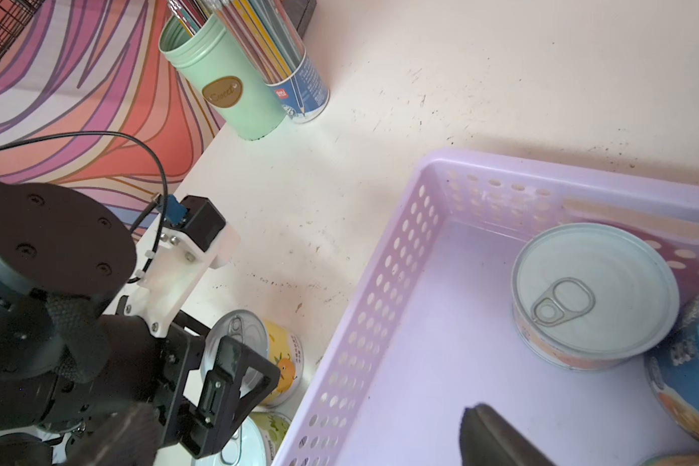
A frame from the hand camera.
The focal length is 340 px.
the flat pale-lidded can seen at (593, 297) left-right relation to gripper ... right
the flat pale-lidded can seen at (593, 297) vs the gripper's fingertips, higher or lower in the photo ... higher
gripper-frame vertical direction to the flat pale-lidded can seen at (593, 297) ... down
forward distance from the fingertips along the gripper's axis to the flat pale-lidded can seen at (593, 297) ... 97mm
